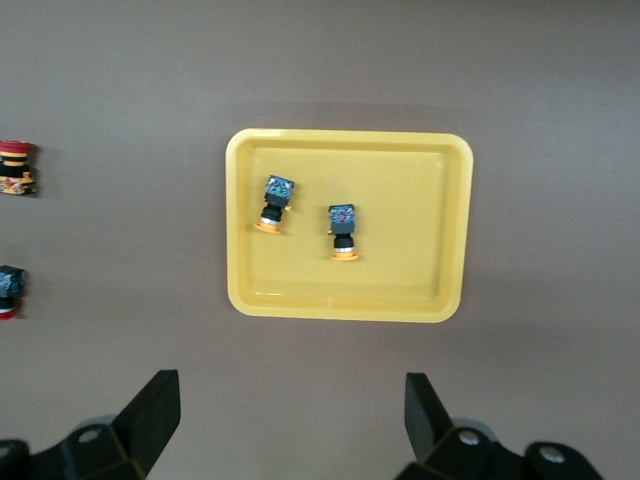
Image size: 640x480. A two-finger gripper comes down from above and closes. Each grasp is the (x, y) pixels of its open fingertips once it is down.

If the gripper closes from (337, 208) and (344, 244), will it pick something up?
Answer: No

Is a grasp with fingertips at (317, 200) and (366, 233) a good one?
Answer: Yes

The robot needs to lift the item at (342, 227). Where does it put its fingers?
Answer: [[321, 232], [361, 229]]

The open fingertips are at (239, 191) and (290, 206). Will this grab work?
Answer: No

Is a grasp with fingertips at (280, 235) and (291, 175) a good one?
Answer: Yes

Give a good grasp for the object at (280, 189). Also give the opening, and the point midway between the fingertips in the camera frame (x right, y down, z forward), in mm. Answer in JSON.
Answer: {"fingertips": [[258, 198], [298, 210]], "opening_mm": 60, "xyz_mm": [-63, -54, 556]}

